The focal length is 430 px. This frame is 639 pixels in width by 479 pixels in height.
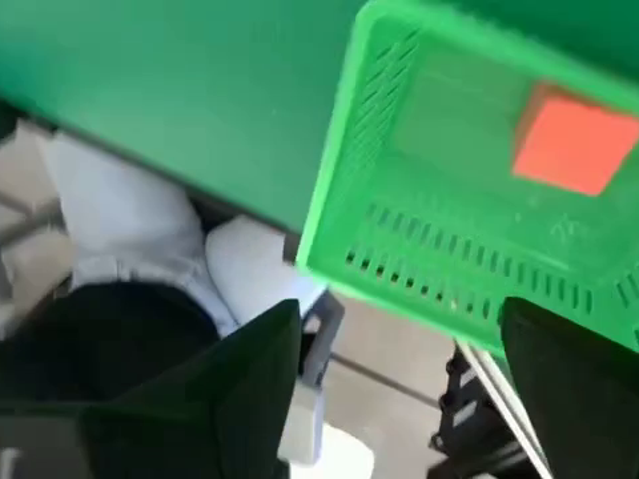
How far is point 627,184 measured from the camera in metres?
0.164

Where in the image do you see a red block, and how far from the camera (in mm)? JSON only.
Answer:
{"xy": [577, 140], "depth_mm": 143}

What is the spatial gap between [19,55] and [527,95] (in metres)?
0.255

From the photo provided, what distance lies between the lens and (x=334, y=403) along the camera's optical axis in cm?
178.1

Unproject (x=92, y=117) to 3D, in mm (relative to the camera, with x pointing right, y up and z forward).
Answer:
(-127, 68, 252)

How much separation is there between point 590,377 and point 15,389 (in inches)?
24.99

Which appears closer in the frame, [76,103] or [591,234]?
[591,234]

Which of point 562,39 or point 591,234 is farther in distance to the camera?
point 591,234

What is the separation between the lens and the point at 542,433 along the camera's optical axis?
3.23 inches

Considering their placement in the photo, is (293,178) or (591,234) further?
(293,178)

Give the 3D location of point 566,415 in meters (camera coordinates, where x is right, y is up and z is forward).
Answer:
(0.045, -0.032, 0.073)

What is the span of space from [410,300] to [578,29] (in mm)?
112

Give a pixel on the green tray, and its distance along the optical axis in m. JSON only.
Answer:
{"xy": [369, 200], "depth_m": 0.196}

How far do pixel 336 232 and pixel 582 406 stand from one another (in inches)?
4.86

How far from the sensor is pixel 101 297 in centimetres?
67.4

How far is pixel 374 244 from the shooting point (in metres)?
0.185

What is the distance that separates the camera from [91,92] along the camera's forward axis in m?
0.239

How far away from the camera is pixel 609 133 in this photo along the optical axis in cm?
13.7

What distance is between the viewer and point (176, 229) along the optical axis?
749 millimetres
